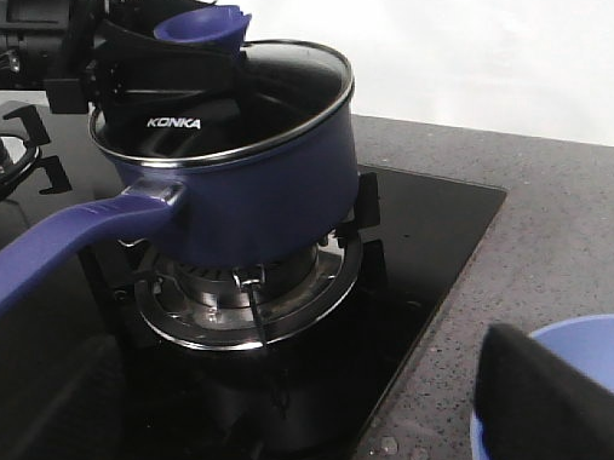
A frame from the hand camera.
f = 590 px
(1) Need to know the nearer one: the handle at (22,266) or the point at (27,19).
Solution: The handle at (22,266).
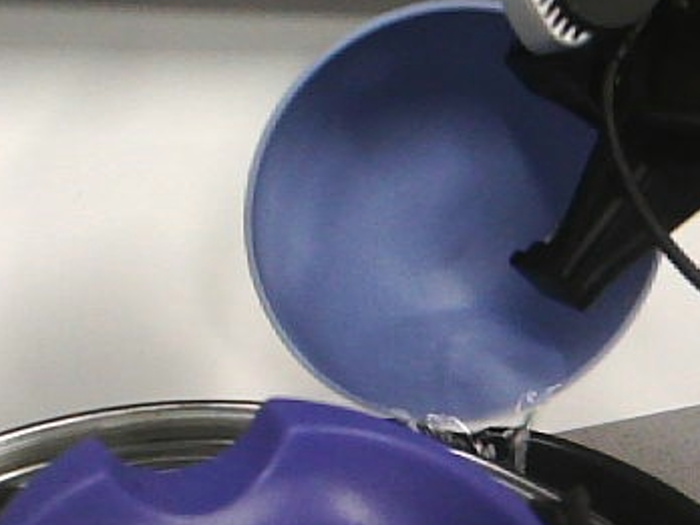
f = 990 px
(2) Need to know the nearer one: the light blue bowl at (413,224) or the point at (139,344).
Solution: The light blue bowl at (413,224).
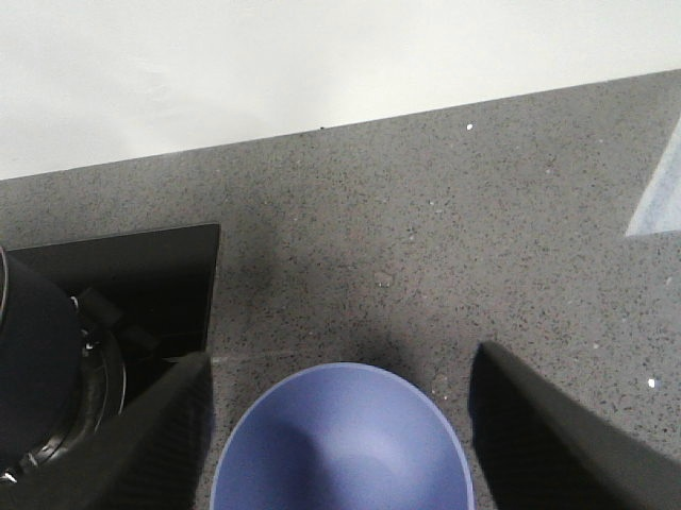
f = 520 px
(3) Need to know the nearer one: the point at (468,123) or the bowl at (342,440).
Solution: The bowl at (342,440).
